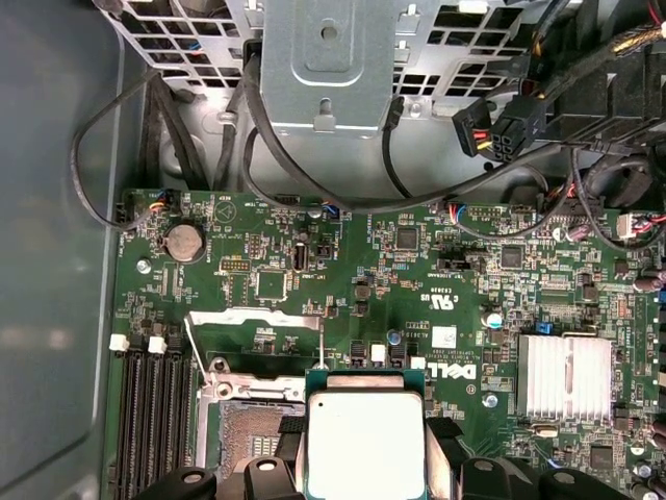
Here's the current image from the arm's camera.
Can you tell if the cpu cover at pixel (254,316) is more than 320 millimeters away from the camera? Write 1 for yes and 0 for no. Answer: 0
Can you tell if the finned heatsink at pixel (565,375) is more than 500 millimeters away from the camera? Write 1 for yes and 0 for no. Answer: 0
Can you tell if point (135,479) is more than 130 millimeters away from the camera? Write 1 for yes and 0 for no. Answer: 1
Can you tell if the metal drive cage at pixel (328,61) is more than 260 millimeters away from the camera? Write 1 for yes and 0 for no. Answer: 0
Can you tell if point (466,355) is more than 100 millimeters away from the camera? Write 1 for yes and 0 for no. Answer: 1
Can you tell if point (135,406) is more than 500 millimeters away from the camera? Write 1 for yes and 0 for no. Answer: 0
